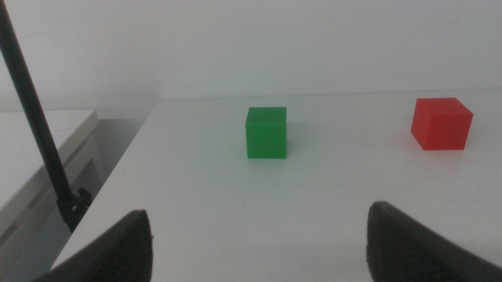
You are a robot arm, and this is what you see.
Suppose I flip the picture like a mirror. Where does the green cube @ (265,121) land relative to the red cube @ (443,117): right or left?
right
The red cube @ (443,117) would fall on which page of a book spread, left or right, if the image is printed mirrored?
left
